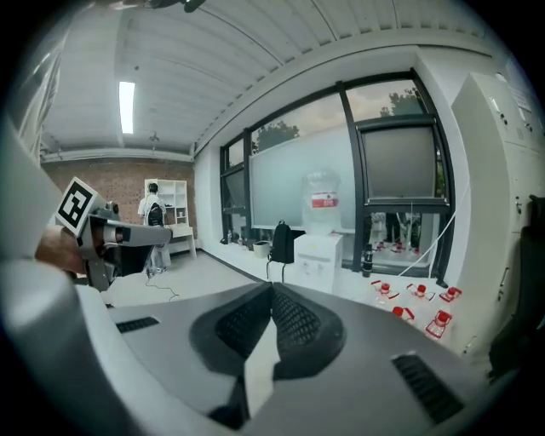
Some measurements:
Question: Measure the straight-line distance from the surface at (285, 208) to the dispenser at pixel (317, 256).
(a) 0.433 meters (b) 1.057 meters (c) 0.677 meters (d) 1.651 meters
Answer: b

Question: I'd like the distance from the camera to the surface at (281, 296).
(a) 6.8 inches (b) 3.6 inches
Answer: b

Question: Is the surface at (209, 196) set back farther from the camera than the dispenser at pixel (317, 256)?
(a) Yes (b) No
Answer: a

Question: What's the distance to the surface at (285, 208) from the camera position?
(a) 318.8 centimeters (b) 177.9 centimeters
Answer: b

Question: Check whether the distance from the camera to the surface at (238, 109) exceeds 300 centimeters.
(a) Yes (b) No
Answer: b

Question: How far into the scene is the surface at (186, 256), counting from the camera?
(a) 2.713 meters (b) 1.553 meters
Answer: a

